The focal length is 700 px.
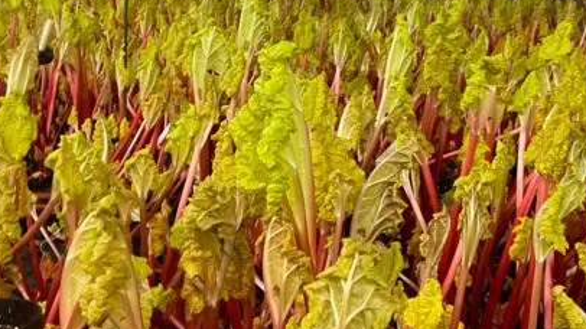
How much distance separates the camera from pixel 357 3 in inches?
127

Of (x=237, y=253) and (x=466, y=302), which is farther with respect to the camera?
(x=466, y=302)

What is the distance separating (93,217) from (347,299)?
0.72 ft

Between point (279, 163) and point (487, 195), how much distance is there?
0.25 metres

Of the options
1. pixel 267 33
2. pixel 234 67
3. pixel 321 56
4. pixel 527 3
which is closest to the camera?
pixel 234 67

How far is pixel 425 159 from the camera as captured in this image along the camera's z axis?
1.14 metres

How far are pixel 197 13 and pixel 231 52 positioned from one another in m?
0.94

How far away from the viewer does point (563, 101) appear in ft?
3.44

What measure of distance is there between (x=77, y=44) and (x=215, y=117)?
789 millimetres

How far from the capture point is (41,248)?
117 centimetres

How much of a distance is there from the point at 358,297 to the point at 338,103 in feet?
3.22

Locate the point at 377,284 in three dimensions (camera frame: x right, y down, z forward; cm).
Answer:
(7, 10, 58)

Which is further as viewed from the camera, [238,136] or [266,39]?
[266,39]

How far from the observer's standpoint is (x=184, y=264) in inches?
25.5

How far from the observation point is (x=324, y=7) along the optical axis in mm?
3357

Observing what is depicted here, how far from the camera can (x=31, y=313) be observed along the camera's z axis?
1.63ft

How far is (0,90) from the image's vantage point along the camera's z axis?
195 centimetres

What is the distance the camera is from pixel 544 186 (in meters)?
0.93

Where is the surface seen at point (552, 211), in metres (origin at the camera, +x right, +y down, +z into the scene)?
(0.28, 0.05, 0.77)

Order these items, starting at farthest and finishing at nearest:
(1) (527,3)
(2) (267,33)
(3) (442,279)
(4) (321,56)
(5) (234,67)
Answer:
(1) (527,3), (4) (321,56), (2) (267,33), (5) (234,67), (3) (442,279)

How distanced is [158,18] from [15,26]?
46cm

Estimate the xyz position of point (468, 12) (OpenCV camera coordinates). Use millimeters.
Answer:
(669, -581, 2676)

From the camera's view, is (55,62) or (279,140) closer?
(279,140)
